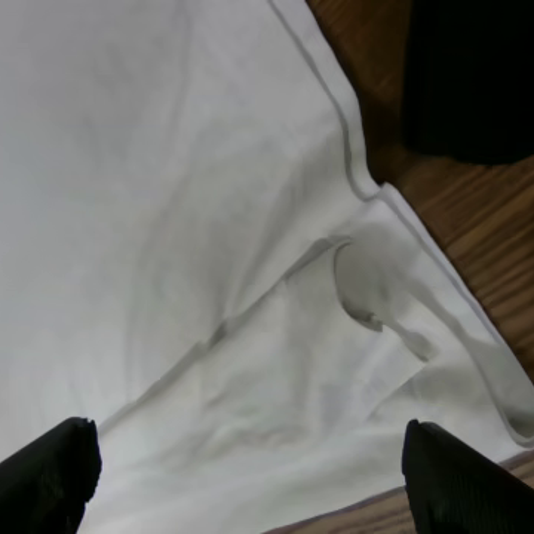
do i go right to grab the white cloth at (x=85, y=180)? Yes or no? No.
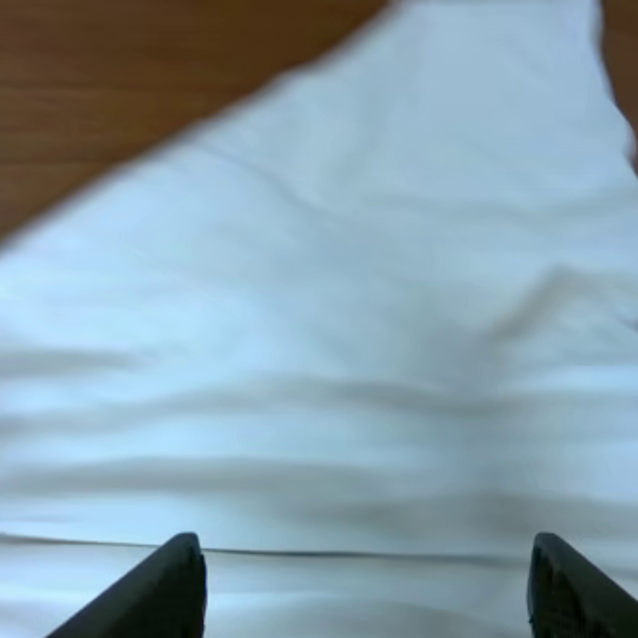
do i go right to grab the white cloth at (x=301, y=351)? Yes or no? No.
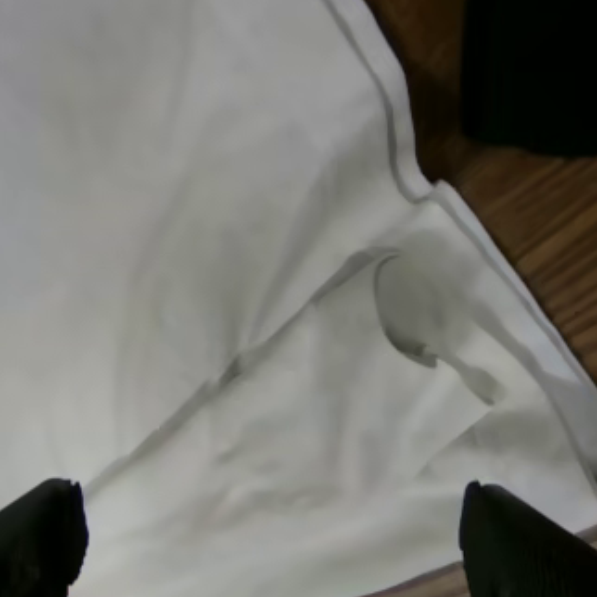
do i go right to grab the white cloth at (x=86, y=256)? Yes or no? No.
